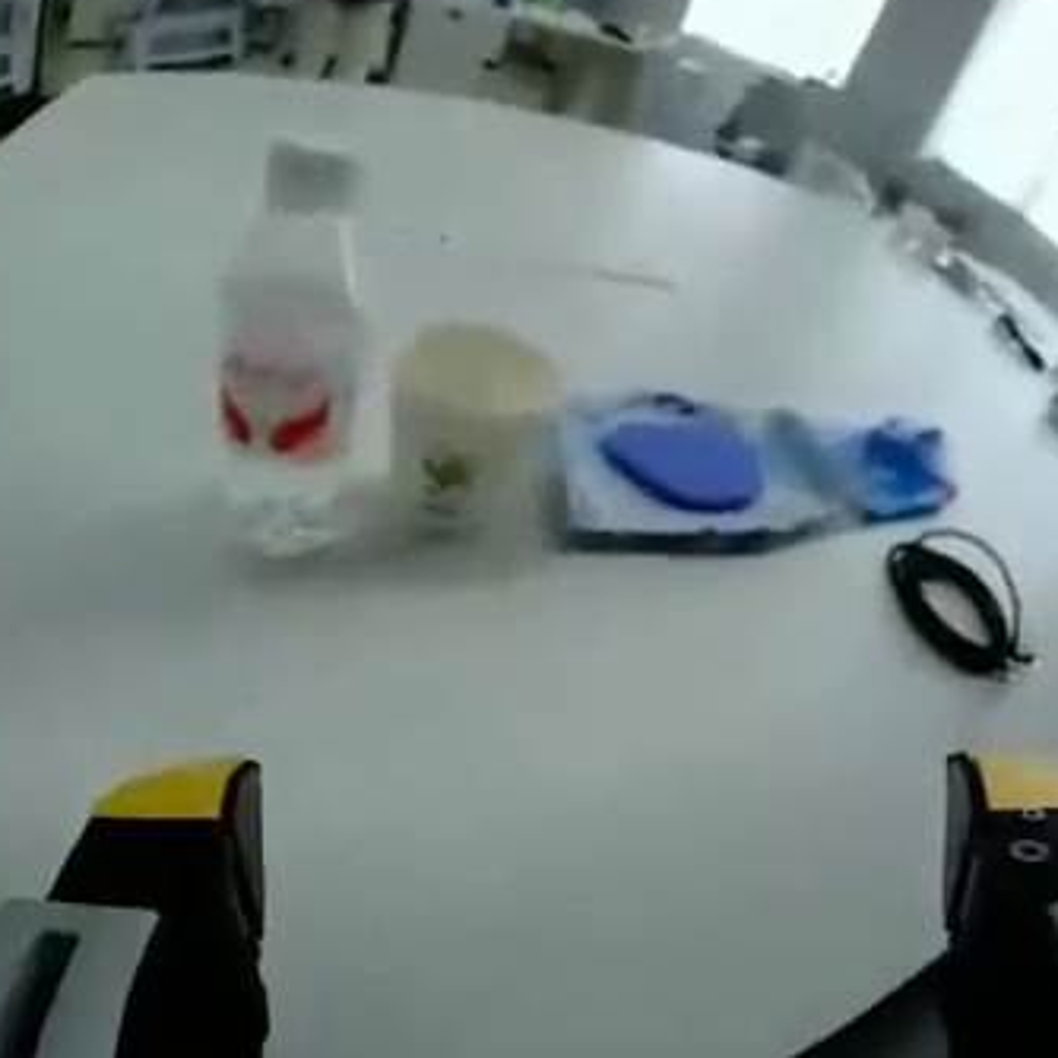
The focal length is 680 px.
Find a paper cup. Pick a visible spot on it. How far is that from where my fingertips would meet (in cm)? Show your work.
Where the fingertips would meet: at (569, 741), depth ≈ 12.4 cm
Paper cup: at (470, 388), depth ≈ 27.8 cm
Ahead = object depth − fingertip depth = 27.8 − 12.4 = 15.4 cm
Right of the fingertips ≈ -4.4 cm
Down from the fingertips ≈ -9.0 cm
Total distance = √(ahead² + right² + down²) = √(15.4² + (-4.4)² + (-9.0)²) = 18.4 cm
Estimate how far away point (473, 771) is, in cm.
23.9
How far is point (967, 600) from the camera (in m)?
0.424
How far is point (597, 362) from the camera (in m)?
0.479
